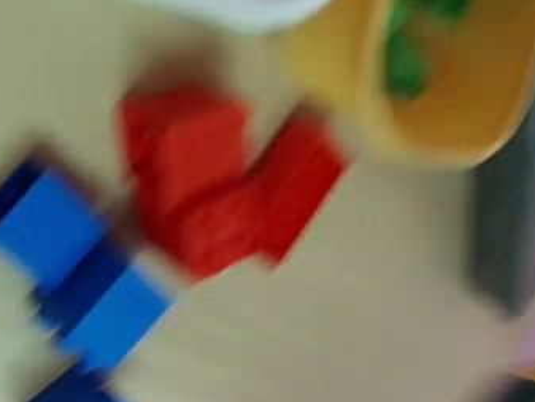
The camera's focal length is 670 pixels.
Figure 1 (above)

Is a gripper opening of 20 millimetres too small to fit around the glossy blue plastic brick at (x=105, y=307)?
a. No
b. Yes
b. Yes
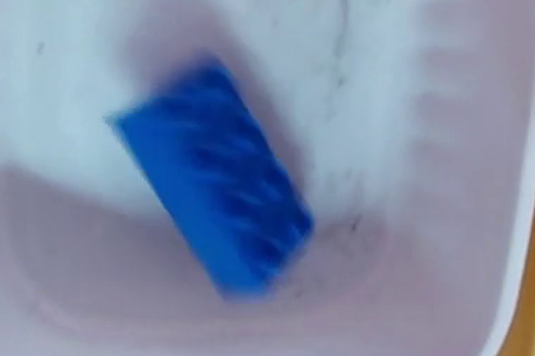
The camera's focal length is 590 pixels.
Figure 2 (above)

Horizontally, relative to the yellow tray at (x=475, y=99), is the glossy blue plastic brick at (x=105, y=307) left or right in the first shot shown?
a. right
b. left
b. left
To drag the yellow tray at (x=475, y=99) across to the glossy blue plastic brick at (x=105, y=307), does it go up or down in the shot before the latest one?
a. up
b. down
b. down
